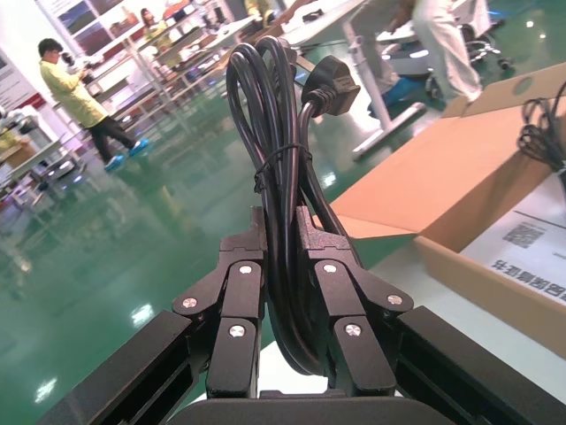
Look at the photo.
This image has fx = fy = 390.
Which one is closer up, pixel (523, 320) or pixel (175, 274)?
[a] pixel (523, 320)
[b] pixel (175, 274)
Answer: a
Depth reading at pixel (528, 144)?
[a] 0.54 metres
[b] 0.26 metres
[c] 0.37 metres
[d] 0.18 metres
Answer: c
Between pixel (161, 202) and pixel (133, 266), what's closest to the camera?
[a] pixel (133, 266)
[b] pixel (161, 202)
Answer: a
